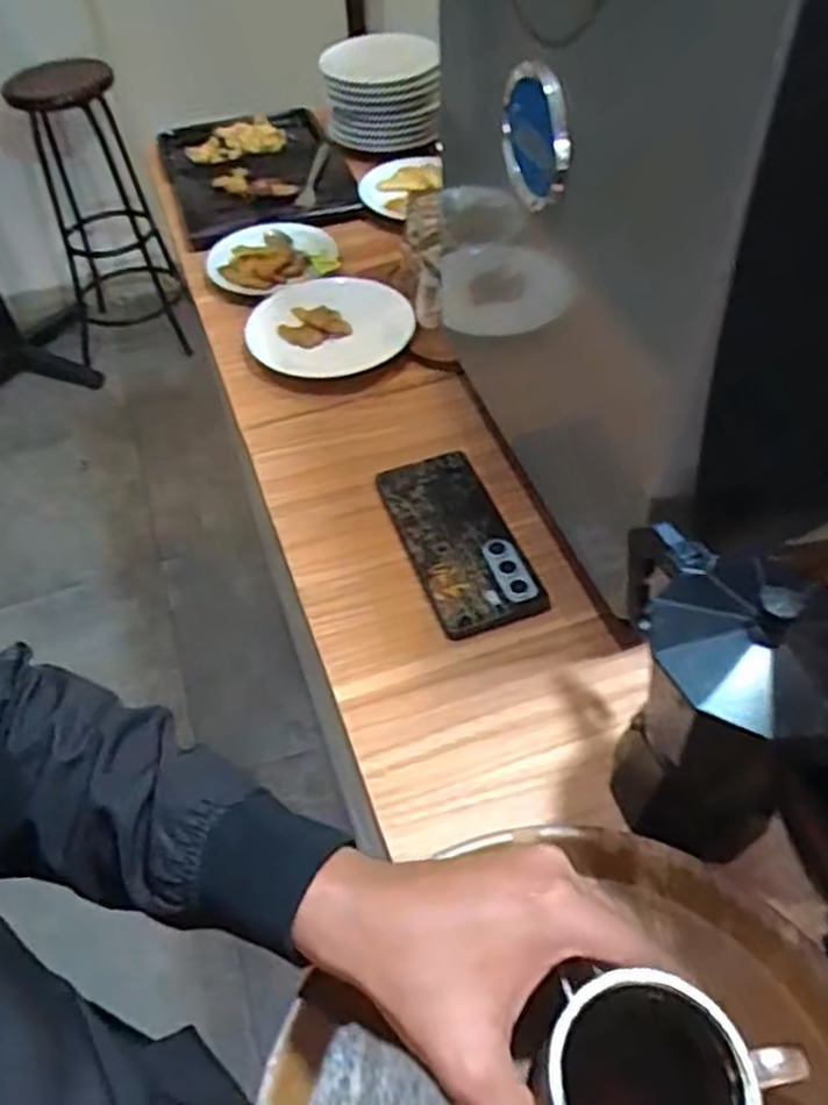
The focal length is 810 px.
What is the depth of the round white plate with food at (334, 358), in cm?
77.0
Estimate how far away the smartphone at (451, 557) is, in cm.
60.3
